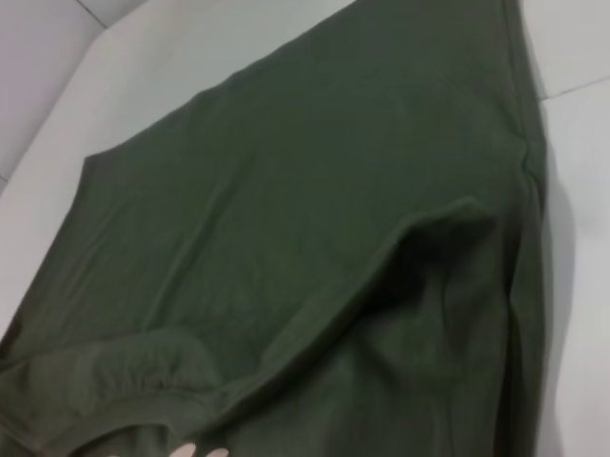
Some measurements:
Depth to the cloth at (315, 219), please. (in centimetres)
39.6 centimetres
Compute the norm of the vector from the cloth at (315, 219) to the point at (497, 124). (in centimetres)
13.0 centimetres
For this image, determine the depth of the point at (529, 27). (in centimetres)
37.9 centimetres
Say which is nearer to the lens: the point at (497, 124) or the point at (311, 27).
The point at (497, 124)
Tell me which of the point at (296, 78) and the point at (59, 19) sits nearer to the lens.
The point at (296, 78)
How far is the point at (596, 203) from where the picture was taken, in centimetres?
27.8 centimetres
